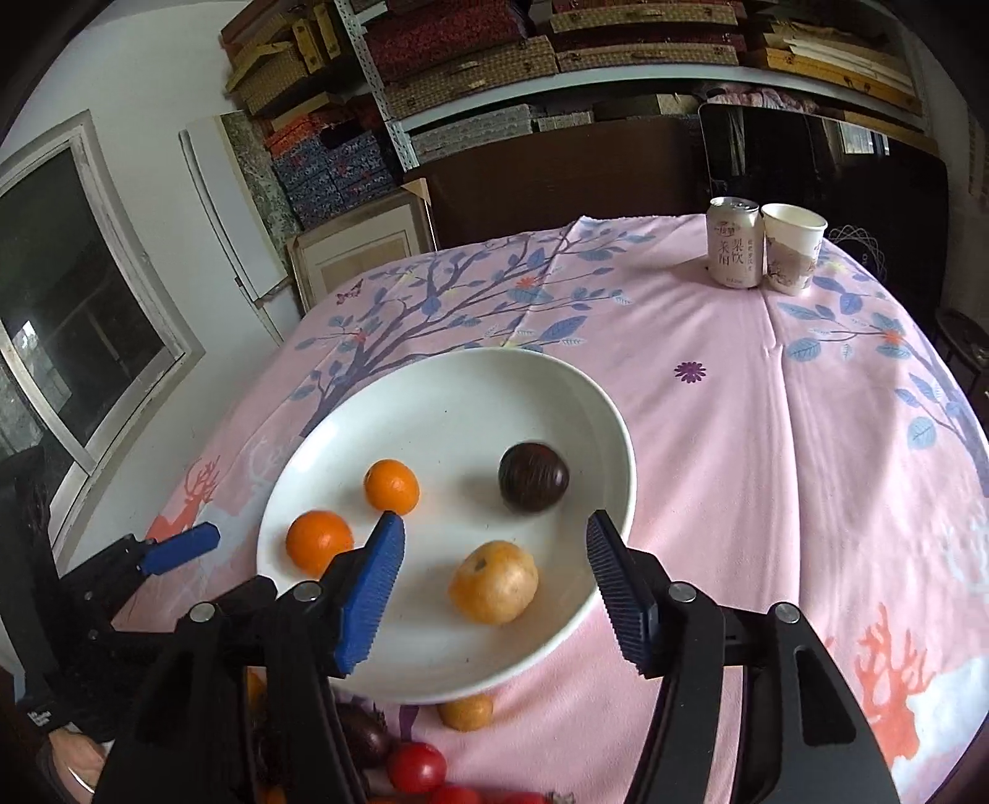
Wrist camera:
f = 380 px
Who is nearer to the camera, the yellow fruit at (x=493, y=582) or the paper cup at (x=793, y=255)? Looks like the yellow fruit.
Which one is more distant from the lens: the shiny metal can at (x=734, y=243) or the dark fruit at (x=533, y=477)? Probably the shiny metal can.
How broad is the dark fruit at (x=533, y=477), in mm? 41 millimetres
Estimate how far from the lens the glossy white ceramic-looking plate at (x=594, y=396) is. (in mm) Its depth is about 230 millimetres.
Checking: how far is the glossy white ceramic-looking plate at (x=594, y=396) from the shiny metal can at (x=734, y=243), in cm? It comes to 24.7 centimetres.
